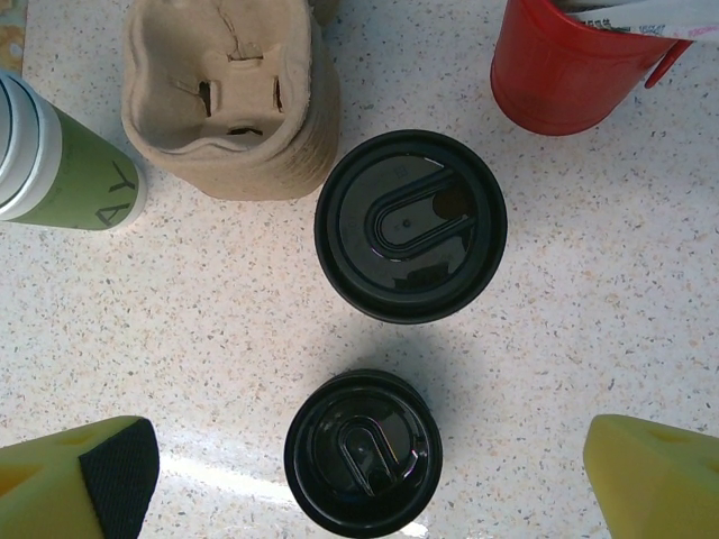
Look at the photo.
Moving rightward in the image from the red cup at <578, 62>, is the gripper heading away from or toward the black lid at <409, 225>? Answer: away from
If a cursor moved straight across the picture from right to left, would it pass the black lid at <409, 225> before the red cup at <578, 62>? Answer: no
